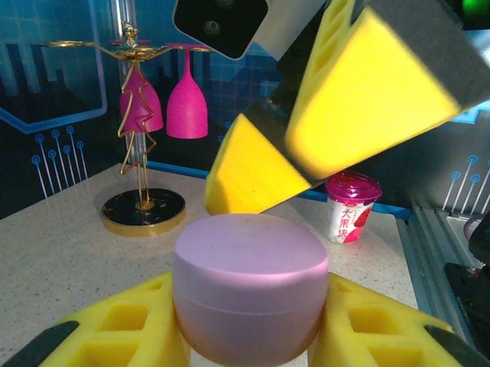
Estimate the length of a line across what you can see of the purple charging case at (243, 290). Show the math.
Real size ≈ 3.4 cm
Edges: (173, 290), (326, 290)
Apparent size = 326 - 173 = 153 px
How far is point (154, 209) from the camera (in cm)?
56.4
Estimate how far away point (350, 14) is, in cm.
7.8
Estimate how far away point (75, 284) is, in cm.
40.7
